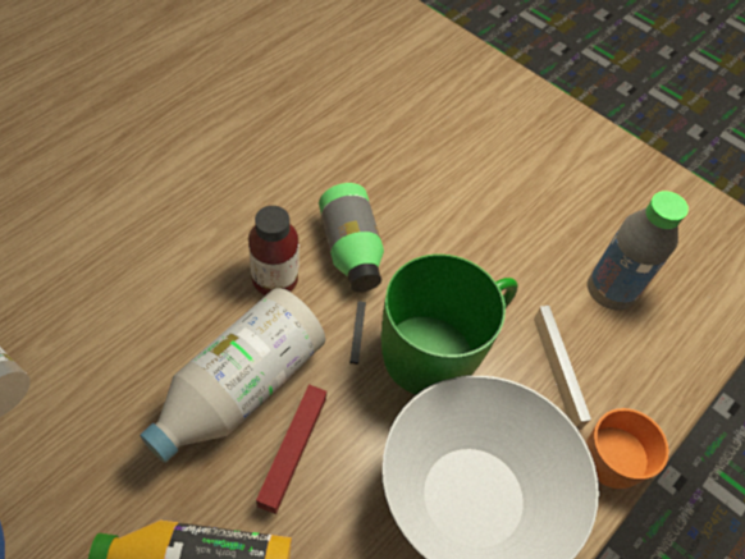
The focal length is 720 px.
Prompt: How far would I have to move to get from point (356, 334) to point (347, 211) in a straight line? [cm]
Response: 12

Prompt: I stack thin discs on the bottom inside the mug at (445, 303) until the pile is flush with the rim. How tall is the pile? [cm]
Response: 9

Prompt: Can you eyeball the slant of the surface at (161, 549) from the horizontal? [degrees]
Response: 7

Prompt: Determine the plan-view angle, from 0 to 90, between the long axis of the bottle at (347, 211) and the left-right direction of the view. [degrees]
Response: 76

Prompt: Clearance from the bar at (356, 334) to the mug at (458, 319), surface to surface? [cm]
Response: 2

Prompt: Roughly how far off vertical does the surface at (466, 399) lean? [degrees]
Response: 32

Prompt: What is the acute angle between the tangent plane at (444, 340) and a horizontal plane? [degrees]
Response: 0

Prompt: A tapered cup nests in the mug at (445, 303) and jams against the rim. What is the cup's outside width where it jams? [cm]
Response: 9

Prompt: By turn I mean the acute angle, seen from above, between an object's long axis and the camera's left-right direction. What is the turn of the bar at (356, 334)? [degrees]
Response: 84

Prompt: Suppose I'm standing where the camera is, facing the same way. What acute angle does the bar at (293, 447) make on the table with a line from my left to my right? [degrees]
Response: 70

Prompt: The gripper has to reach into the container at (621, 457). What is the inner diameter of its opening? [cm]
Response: 6

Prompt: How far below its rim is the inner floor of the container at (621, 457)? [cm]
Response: 3

